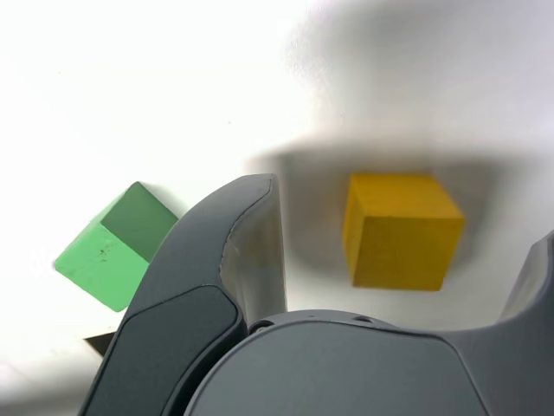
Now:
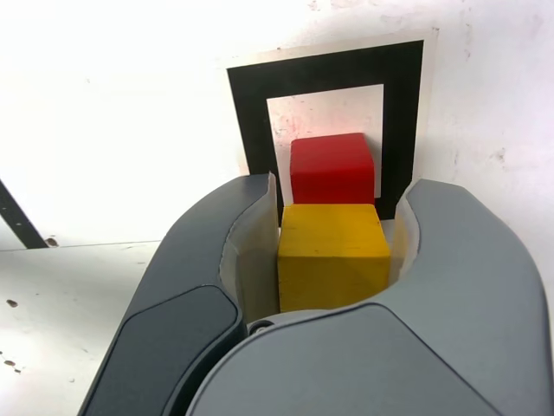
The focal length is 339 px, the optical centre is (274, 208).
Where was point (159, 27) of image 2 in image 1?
[31, 326]
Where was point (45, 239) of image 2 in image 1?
out of view
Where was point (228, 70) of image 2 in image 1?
[85, 340]
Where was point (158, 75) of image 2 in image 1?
[42, 347]
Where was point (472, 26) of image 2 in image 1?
hidden
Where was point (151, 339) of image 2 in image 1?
on the gripper
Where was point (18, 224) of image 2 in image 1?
out of view
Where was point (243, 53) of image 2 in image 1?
[90, 331]
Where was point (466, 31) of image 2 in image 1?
hidden
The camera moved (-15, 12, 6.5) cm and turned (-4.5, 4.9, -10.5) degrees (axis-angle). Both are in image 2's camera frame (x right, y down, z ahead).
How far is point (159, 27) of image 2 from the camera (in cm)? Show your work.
Match in image 1: (31, 326)
Lens distortion: small
Corrected for the turn = (31, 326) rotated by (4.5, -4.9, 10.5) degrees = (-27, 253)
Shift in y = 253 - 27 = 226 px
Pixels from centre = 253 - 208 = 45 px
Depth = (focal length · move down - pixels from centre · move ahead) / shift = (339 · 12 - 45 · 6.5) / 226 = (4068 - 292.5) / 226 = 3775.5 / 226 = 16.7 cm
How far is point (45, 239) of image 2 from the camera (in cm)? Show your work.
Match in image 1: out of view, so can't triangulate
Estimated depth ≈ 25.4 cm
